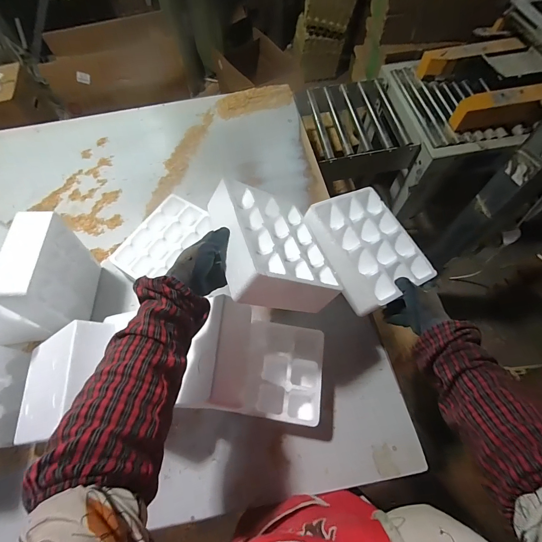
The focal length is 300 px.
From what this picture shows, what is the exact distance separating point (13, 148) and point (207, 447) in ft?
3.785

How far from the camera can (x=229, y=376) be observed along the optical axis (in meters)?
0.503

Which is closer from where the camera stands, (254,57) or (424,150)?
(424,150)

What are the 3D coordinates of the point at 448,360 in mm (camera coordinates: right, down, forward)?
(260, 131, 454)

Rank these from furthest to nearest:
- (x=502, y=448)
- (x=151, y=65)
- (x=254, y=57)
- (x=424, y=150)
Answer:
(x=254, y=57) → (x=151, y=65) → (x=424, y=150) → (x=502, y=448)

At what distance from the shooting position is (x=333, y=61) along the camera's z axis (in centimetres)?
225.6

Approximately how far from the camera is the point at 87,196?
35.41 inches

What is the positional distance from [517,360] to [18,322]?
2.127 meters

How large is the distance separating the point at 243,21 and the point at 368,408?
8.904ft

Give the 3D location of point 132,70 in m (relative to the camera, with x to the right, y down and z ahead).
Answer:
(-0.701, -1.011, 1.483)

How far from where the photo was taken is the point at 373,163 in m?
1.355

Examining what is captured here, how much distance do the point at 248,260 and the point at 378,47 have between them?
4.619ft

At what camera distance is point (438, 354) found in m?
0.467

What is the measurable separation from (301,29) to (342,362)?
8.153 feet

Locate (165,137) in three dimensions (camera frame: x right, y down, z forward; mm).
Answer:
(-360, -453, 1000)

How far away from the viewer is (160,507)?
0.557 metres

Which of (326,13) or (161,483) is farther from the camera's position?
(326,13)

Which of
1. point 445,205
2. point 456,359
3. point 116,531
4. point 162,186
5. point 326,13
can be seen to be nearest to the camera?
point 116,531

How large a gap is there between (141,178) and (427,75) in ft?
3.812

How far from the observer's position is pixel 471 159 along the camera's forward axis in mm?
1097

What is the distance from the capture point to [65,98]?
138.0 cm

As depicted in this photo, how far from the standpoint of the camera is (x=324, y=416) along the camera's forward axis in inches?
24.72
